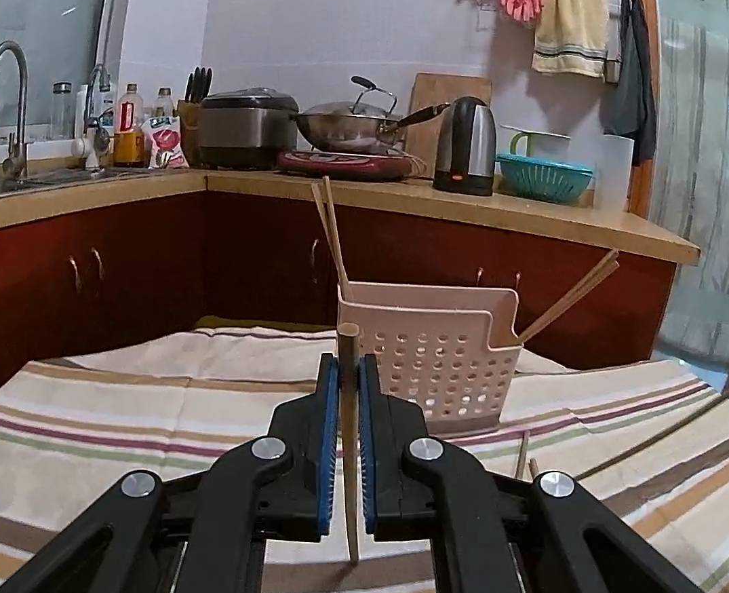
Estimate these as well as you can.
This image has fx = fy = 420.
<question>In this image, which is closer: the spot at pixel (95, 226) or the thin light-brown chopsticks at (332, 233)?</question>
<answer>The thin light-brown chopsticks at (332, 233).</answer>
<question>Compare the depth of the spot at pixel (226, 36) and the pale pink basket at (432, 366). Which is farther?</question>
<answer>The spot at pixel (226, 36).</answer>
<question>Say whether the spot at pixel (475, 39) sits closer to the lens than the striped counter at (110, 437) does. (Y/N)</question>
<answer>N.</answer>
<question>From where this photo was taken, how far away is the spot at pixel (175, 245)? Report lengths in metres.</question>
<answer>Approximately 0.93 metres.</answer>
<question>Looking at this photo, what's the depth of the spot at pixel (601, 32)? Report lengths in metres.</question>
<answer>Approximately 0.94 metres.</answer>
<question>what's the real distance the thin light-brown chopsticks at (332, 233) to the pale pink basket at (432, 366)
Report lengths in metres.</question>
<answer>Approximately 0.16 metres.</answer>
